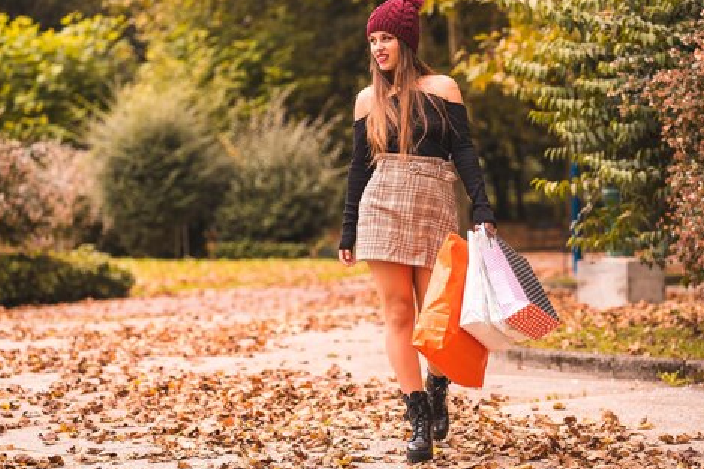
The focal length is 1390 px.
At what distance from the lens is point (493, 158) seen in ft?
134

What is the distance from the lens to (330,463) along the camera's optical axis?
22.5ft

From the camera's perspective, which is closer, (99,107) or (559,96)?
(559,96)

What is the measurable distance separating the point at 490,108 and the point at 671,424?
81.7 ft

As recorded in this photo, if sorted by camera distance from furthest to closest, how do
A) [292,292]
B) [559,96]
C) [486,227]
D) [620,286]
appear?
[292,292]
[620,286]
[559,96]
[486,227]

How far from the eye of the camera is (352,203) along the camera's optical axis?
715 centimetres

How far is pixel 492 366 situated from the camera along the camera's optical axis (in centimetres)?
1123

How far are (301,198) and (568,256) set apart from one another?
19.9ft

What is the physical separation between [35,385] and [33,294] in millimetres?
8111

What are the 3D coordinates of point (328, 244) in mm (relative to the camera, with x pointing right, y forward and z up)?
(-497, 29763, -224)

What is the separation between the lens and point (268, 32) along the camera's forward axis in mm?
32316

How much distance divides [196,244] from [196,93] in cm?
334

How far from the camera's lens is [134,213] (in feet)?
92.1

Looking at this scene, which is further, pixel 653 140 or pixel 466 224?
pixel 466 224

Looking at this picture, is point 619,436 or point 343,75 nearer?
point 619,436

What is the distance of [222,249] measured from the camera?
28.6 meters

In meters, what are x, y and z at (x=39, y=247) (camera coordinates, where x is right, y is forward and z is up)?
(-4.19, 18.63, -0.18)

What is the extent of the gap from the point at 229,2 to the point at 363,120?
26.1m

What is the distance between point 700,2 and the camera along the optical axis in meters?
10.2

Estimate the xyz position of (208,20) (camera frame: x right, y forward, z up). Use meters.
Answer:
(-3.36, 32.56, 5.04)

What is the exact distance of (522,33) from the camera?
50.6 feet

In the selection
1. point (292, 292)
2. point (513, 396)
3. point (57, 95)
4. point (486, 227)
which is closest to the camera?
point (486, 227)

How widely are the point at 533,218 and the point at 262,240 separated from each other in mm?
25918
